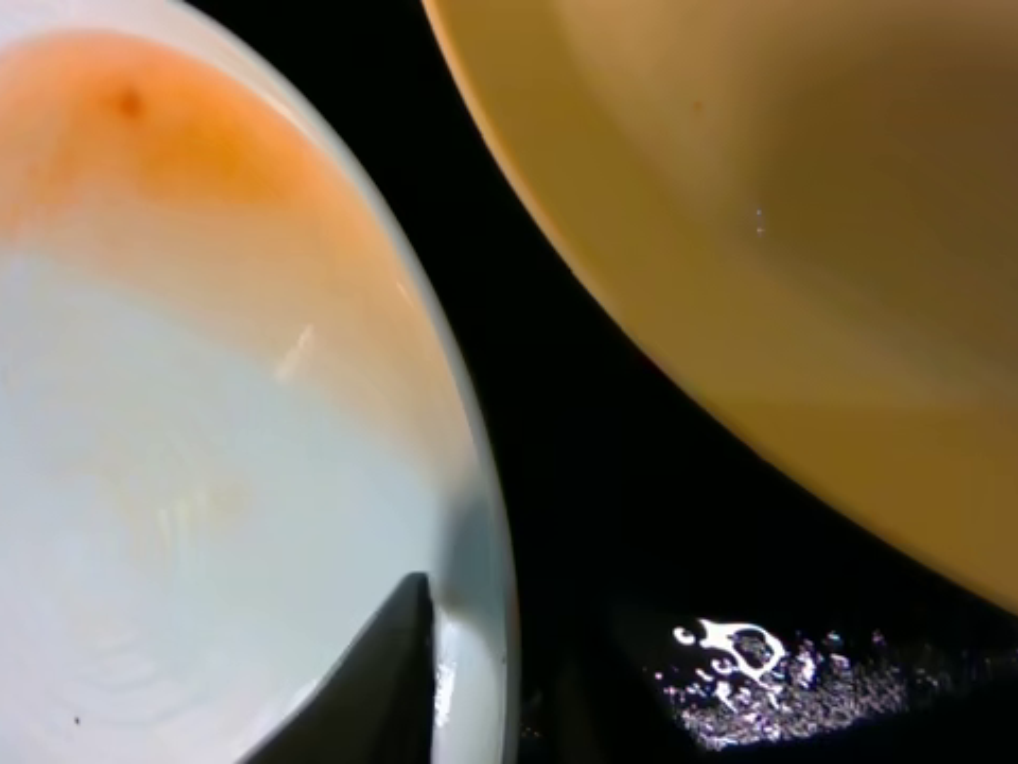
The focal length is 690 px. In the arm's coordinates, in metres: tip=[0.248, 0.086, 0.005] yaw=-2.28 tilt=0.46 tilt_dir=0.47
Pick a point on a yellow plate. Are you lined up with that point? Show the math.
Yellow plate: pixel (840, 181)
Spot straight below the gripper: (493, 612)
Offset right in the picture ≈ 0.039 m
Offset up in the picture ≈ 0.059 m
Picture right, in the arm's axes = (cos(yaw), sin(yaw)) = (cos(-2.28), sin(-2.28)) = (-0.651, -0.759)
Picture up, in the arm's axes = (-sin(yaw), cos(yaw)) = (0.759, -0.651)
Move = offset right × picture right + offset up × picture up = 0.039 × (-0.651, -0.759) + 0.059 × (0.759, -0.651) = (0.019, -0.068) m
Target = tip + move = (0.248, 0.086) + (0.019, -0.068) = (0.267, 0.018) m
Length of the move = √(0.019² + (-0.068)²) = 0.071 m
Lined up (within 0.02 m)? 0.071 ≥ 0.02, so no
